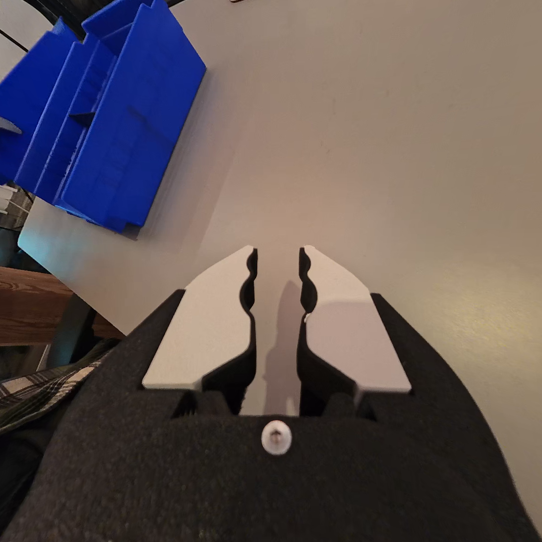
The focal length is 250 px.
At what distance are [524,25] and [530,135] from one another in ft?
0.301

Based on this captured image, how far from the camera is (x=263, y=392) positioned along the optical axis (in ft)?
0.714

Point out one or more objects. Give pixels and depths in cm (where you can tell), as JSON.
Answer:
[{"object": "plaid sleeve", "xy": [39, 383]}, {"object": "bare grey table", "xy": [382, 132], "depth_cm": 21.2}]

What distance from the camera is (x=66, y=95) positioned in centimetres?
40.8

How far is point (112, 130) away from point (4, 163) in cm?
29.6

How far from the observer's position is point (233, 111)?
12.70 inches

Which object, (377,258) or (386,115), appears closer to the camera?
(377,258)

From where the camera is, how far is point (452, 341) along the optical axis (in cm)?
15.7

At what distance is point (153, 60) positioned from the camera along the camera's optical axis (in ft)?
1.021

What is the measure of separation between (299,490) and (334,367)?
0.029m

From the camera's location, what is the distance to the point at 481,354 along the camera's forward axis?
149 mm

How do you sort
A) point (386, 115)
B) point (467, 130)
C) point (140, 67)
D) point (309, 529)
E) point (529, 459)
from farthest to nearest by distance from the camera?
point (140, 67)
point (386, 115)
point (467, 130)
point (529, 459)
point (309, 529)

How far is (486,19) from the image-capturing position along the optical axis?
187 mm

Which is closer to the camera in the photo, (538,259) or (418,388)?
(418,388)

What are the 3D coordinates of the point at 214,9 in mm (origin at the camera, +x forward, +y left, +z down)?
(406, 93, -434)

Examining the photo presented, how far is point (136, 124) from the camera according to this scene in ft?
1.046

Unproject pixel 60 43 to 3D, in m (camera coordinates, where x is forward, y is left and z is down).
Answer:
(0.423, 0.354, -0.385)

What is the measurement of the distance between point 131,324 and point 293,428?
13.45 inches
